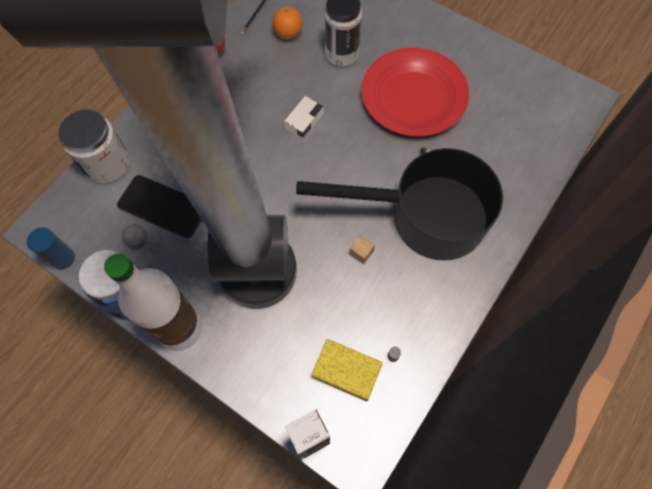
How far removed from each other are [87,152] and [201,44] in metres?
0.710

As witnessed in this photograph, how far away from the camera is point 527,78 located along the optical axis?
1.135m

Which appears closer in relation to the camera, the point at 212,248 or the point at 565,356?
the point at 565,356

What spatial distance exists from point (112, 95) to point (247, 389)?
135.5 centimetres

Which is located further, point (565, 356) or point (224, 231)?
point (224, 231)

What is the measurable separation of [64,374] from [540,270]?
4.218 feet

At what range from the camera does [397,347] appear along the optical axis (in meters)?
0.900

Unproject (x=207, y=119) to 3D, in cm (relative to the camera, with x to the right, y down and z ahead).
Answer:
(-9.4, -9.8, 45.1)

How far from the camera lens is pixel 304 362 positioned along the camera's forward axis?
3.030ft

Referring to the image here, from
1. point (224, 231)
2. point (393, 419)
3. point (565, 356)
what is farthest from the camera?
point (393, 419)

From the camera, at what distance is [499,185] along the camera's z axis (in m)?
0.939

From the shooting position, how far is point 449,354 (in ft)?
3.043

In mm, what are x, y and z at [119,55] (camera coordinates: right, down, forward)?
(-129, -118, 357)

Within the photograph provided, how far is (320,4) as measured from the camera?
1.211 metres

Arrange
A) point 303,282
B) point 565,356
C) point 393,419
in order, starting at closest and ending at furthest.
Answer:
1. point 565,356
2. point 393,419
3. point 303,282

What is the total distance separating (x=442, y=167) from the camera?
1016 mm

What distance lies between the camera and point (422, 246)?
0.957 metres

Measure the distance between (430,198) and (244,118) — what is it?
38.9 cm

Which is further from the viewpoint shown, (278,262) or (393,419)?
(393,419)

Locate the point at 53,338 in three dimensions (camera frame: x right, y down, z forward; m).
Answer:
(-0.756, 0.261, 1.582)

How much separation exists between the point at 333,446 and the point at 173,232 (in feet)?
1.497

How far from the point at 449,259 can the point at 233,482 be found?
33.72 inches

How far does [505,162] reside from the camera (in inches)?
41.83
